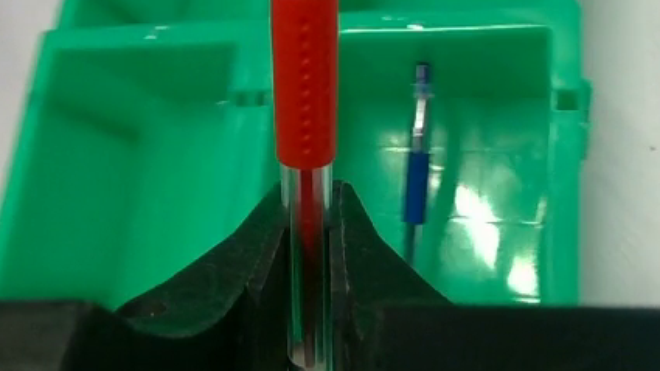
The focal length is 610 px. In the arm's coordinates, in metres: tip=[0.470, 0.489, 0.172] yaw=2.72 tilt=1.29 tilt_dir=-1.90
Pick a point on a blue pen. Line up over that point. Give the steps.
Blue pen: at (418, 165)
Going straight down, the gripper lands at: (430, 280)
Offset right in the picture ≈ 0.007 m
Offset up in the picture ≈ 0.039 m
Picture right, in the arm's axes = (cos(yaw), sin(yaw)) = (cos(2.72), sin(2.72)) = (-0.912, 0.409)
Picture up, in the arm's axes = (-sin(yaw), cos(yaw)) = (-0.409, -0.912)
Move = offset right × picture right + offset up × picture up = 0.007 × (-0.912, 0.409) + 0.039 × (-0.409, -0.912) = (-0.022, -0.033) m
Goal = tip + move = (0.470, 0.489) + (-0.022, -0.033) = (0.448, 0.456) m
Length of the move = √((-0.022)² + (-0.033)²) = 0.040 m
Lined up to begin with (within 0.02 m)? 0.040 ≥ 0.02, so no
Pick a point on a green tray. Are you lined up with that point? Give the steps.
Green tray: at (145, 149)
Going straight down, the gripper lands at: (430, 280)
Offset right in the picture ≈ -0.153 m
Offset up in the picture ≈ 0.076 m
Picture right, in the arm's axes = (cos(yaw), sin(yaw)) = (cos(2.72), sin(2.72)) = (-0.912, 0.409)
Picture up, in the arm's axes = (-sin(yaw), cos(yaw)) = (-0.409, -0.912)
Move = offset right × picture right + offset up × picture up = -0.153 × (-0.912, 0.409) + 0.076 × (-0.409, -0.912) = (0.108, -0.132) m
Goal = tip + move = (0.470, 0.489) + (0.108, -0.132) = (0.578, 0.357) m
Length of the move = √(0.108² + (-0.132)²) = 0.171 m
Lined up (within 0.02 m)? 0.171 ≥ 0.02, so no
